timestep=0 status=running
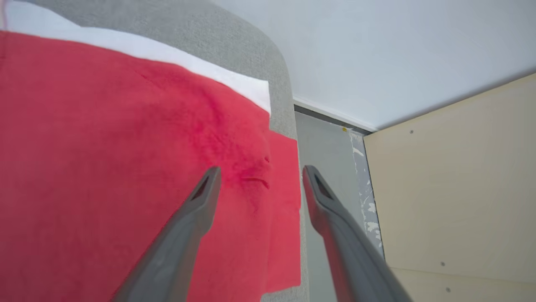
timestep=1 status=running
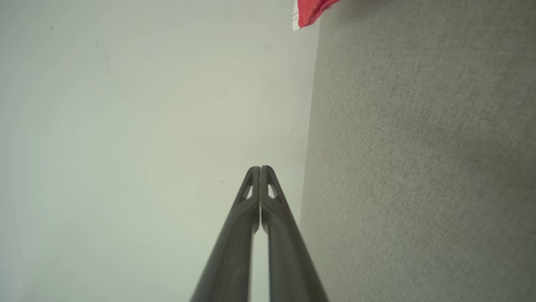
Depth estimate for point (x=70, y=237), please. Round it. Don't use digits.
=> Fifty-two centimetres
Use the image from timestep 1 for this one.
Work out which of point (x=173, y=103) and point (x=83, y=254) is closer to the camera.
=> Point (x=173, y=103)
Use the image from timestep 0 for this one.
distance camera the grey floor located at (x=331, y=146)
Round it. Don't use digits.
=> Eighty-one centimetres
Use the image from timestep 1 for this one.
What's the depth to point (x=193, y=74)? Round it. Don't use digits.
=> Forty-four centimetres
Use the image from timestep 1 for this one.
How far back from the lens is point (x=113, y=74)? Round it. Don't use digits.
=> Forty-two centimetres
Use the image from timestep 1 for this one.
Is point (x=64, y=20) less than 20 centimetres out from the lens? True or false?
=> False
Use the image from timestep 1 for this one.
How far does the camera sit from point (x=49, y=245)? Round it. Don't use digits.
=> Fifty-two centimetres
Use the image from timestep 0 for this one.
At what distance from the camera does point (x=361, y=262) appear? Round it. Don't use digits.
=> Six centimetres
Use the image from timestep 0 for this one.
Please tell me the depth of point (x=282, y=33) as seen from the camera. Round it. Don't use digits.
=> Forty-six centimetres
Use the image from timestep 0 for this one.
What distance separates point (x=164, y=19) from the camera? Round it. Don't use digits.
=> Twenty centimetres
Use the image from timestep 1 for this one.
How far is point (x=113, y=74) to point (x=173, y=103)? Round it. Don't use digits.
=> Thirteen centimetres
